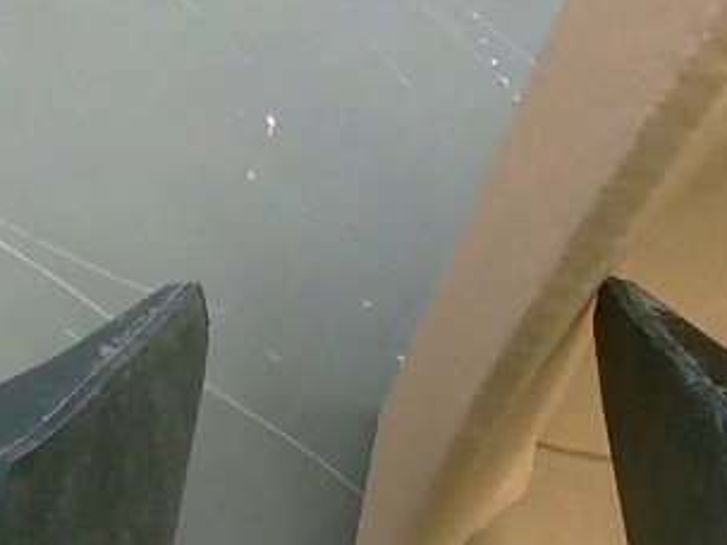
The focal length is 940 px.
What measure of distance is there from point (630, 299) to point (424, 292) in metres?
0.11

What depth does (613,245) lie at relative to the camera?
109 millimetres

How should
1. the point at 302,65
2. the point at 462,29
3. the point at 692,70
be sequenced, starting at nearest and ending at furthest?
1. the point at 692,70
2. the point at 302,65
3. the point at 462,29

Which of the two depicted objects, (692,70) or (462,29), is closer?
(692,70)

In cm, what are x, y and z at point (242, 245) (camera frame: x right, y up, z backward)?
(-3.1, 0.7, -24.0)

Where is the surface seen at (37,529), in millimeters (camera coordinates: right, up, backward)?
(-29, -23, -88)

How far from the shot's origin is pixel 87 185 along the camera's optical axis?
240 millimetres

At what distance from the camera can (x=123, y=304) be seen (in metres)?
0.23

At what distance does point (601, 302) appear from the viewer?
14.4 cm

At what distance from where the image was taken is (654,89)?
9.7cm

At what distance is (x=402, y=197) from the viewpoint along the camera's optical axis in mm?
259

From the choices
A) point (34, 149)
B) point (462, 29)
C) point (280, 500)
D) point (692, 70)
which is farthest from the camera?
point (462, 29)

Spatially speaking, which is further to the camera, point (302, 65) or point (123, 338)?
point (302, 65)

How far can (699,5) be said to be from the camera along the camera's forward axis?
0.299 feet

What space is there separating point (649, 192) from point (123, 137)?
178 mm

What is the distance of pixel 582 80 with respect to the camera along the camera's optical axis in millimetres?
123

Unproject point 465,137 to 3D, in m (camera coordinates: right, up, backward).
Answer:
(0.030, 0.040, -0.275)

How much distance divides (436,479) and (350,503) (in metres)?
0.07

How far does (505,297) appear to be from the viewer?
132 mm

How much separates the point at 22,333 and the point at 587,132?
0.492ft

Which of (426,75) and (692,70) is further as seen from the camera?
(426,75)

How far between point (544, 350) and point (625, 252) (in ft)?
0.06

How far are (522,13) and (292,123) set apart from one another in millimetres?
97
